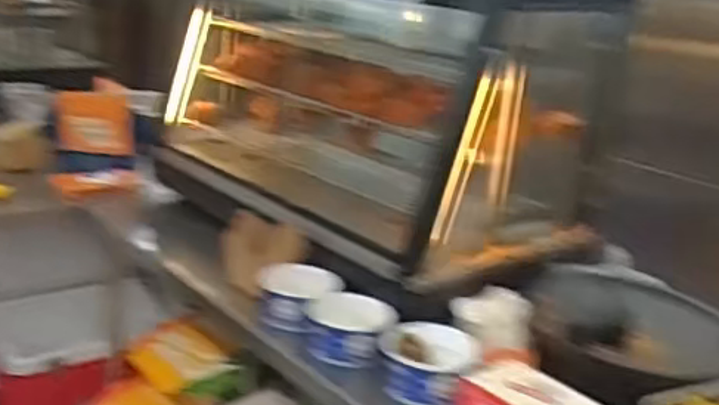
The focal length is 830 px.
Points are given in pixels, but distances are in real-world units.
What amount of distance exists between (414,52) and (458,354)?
0.53 metres

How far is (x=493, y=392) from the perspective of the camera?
1104 millimetres

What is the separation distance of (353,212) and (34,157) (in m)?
0.88

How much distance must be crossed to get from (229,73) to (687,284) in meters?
1.48

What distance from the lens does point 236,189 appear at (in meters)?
1.74

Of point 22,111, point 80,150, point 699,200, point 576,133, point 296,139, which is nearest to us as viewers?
point 576,133

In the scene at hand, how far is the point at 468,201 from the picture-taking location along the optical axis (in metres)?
1.32

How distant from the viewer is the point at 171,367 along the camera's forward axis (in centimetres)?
171.1

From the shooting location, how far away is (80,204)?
181.3 centimetres

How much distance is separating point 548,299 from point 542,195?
7.95 inches

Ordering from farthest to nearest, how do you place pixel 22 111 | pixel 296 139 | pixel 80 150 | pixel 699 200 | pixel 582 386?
pixel 699 200, pixel 22 111, pixel 80 150, pixel 296 139, pixel 582 386

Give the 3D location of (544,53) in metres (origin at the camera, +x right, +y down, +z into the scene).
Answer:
(0.288, -0.234, 1.343)

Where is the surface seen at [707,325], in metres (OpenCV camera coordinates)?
(0.531, 0.188, 1.343)

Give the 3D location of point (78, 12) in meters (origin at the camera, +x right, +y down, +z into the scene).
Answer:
(-0.923, -0.625, 2.663)

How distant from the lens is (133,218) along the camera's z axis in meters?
1.84

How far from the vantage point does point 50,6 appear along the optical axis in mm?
2561

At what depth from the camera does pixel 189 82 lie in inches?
68.62

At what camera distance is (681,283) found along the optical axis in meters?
2.47

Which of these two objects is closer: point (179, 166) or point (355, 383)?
point (355, 383)

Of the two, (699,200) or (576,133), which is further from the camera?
(699,200)

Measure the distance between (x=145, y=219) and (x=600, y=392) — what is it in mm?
1045

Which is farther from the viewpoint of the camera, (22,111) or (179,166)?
(22,111)

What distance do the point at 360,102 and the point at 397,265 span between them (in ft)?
1.12
